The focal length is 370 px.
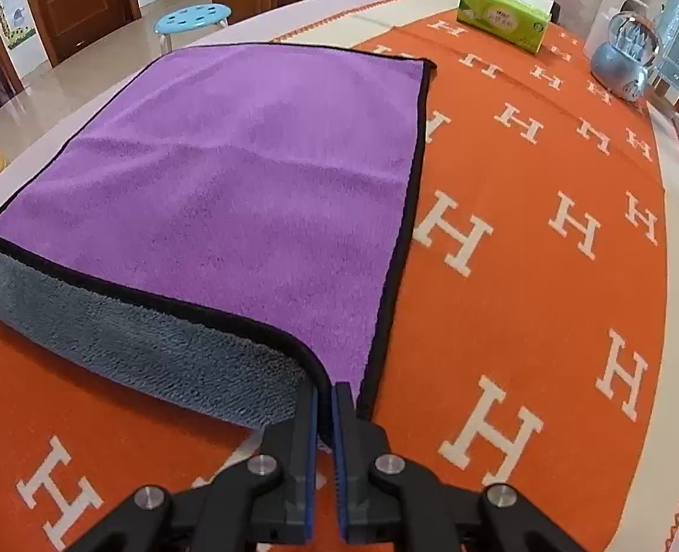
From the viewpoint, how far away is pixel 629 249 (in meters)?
0.23

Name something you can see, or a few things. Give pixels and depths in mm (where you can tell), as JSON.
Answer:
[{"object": "green tissue box", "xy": [506, 19], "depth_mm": 391}, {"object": "grey underside", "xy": [131, 328], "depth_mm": 138}, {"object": "blue glass ornament", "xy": [619, 61]}]

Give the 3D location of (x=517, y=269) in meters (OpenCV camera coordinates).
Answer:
(0.109, -0.005, 0.205)

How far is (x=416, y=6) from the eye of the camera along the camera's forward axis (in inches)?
17.87

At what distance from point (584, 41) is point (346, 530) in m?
0.94

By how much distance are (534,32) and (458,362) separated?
500 millimetres

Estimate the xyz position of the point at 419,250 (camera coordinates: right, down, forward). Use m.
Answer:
(0.046, -0.015, 0.205)

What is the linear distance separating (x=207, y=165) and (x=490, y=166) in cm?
20.3

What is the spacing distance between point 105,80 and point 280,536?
2497 mm

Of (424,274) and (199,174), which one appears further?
(199,174)

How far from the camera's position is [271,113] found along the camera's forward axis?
254 mm

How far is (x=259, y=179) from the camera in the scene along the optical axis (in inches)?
8.55

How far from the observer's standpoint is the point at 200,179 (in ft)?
0.70

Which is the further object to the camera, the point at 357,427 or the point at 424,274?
the point at 424,274

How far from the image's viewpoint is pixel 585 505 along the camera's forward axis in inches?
5.27

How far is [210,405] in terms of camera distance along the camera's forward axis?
13.3 cm

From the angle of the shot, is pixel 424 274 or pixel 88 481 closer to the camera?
pixel 88 481

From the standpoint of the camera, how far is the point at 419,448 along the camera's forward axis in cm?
15.0
